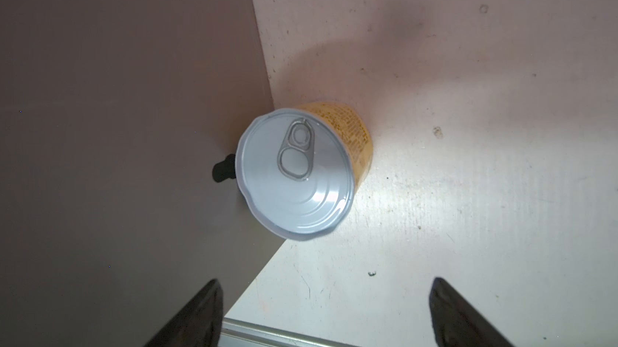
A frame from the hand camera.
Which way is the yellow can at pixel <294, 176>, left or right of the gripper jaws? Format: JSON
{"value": "left"}
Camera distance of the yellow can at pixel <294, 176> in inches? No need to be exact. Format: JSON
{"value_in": 6}
